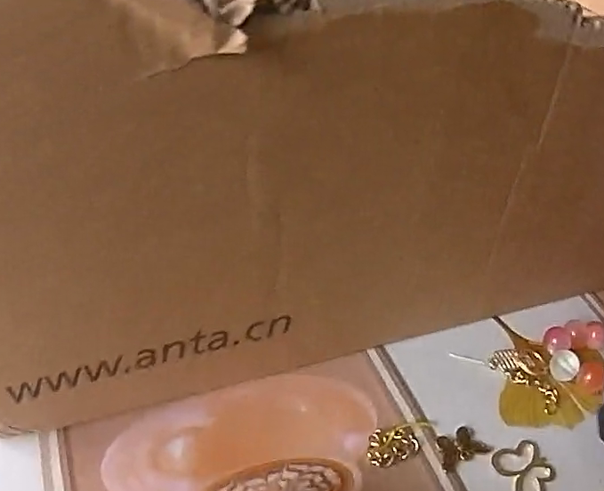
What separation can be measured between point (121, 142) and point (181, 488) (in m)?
0.09

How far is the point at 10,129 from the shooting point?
8.5 centimetres

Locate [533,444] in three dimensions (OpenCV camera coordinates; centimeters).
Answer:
(6.8, 5.3, 14.1)

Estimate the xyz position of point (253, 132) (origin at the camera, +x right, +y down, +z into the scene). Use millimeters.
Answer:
(-9, -22, 105)

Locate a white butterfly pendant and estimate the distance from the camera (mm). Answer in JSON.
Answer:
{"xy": [523, 473], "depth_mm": 133}

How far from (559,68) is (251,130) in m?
0.08

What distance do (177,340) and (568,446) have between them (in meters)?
0.12

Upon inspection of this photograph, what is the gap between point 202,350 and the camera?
138 mm

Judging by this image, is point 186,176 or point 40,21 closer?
point 40,21

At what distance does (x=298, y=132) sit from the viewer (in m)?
0.11

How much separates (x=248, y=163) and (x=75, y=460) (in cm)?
9.1

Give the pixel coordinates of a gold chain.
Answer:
(392, 445)

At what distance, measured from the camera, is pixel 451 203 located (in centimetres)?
13.7

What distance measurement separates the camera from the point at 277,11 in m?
0.09

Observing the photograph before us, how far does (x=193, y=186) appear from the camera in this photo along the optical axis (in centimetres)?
10.7

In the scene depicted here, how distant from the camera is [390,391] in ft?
0.51

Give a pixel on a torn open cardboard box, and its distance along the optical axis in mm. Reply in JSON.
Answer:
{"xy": [254, 166], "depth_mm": 110}

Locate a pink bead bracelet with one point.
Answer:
(583, 344)

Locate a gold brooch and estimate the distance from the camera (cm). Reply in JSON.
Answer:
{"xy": [517, 362], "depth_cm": 16.5}

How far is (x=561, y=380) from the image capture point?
0.524 ft

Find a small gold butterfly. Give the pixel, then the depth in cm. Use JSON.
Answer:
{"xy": [463, 446], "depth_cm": 13.9}

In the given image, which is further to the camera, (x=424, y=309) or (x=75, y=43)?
(x=424, y=309)

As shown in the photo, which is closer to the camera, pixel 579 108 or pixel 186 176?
pixel 186 176
